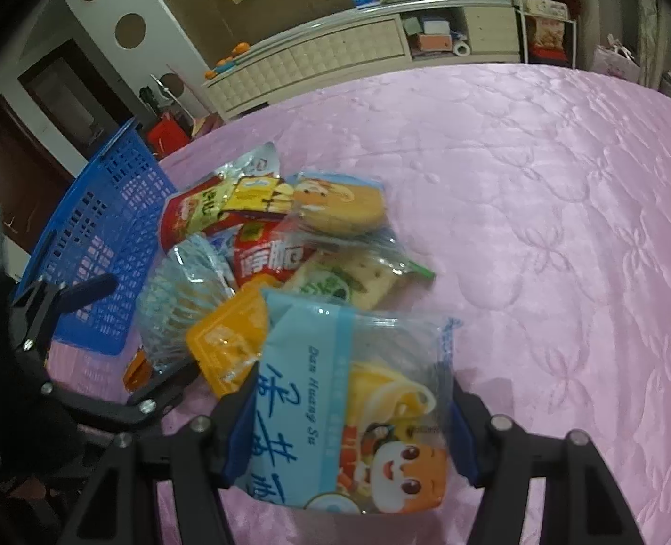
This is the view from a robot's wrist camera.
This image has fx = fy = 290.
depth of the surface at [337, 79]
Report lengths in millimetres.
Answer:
I'd estimate 1274 millimetres.
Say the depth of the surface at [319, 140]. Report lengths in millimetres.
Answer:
Depth: 270 millimetres.
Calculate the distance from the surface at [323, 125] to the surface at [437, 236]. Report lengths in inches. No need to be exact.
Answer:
They're about 8 inches apart.
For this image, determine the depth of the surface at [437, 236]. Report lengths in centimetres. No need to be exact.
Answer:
The surface at [437, 236] sits about 17 centimetres away.
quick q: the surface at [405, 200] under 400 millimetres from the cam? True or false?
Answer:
true
